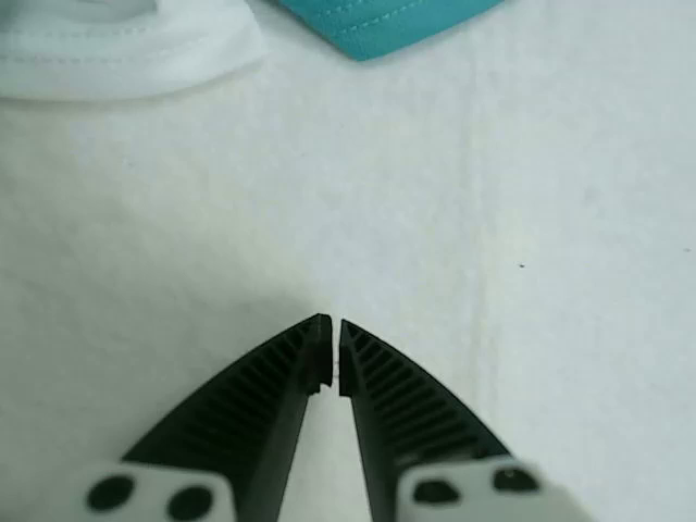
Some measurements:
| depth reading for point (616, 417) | 5.9 in |
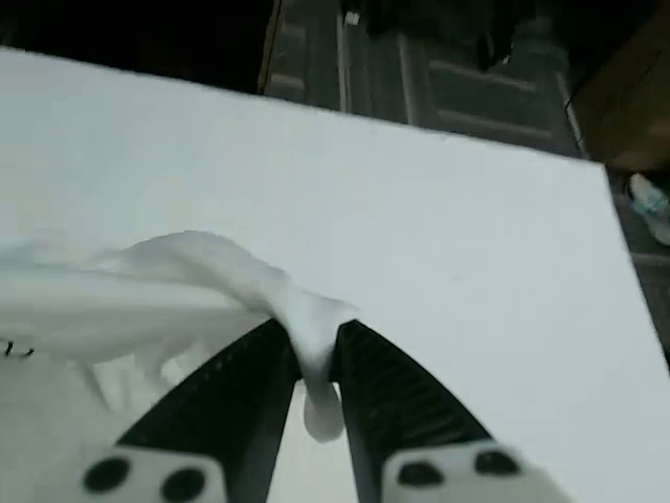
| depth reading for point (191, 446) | 3.2 in |
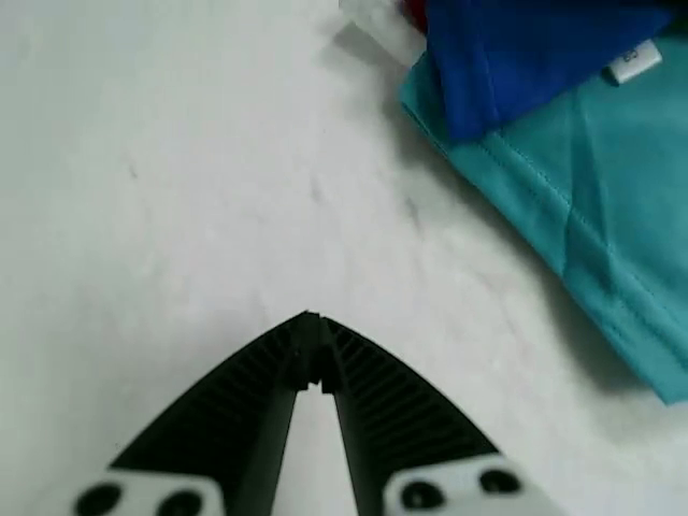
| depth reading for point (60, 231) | 8.7 in |
